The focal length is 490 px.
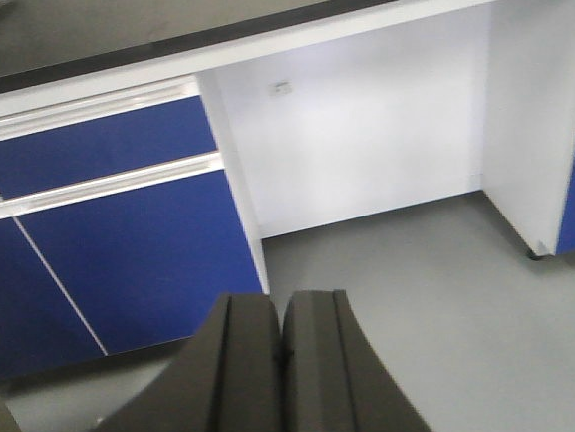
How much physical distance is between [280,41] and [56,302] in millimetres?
717

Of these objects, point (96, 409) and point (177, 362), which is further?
point (96, 409)

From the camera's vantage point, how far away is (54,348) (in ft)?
3.677

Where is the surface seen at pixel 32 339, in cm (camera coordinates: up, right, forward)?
(-27.4, -56.6, 109.2)

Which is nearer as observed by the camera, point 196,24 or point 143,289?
point 196,24

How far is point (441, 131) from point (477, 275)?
38.6cm

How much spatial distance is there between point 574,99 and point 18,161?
992 millimetres

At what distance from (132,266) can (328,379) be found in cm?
97.5

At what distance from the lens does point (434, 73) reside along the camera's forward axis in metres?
1.194

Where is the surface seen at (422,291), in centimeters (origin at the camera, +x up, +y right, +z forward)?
(-18.4, 32.8, 120.2)

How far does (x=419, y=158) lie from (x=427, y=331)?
18.81 inches

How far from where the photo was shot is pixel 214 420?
0.074m

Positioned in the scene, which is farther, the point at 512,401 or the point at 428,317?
the point at 428,317

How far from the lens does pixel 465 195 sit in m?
1.427

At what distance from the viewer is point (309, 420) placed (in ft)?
0.247

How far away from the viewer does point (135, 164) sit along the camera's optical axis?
853mm

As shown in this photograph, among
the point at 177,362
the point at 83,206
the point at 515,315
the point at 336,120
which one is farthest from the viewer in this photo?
the point at 336,120

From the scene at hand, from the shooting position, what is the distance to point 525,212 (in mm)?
1206

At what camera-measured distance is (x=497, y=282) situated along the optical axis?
1181 millimetres

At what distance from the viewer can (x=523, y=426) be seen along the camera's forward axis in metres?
0.927

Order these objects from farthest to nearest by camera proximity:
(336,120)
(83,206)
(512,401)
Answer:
1. (336,120)
2. (512,401)
3. (83,206)

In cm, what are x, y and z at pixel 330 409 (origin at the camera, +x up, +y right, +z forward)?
(-3.0, 0.7, 7.8)

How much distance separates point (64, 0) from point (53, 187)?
44.2 centimetres
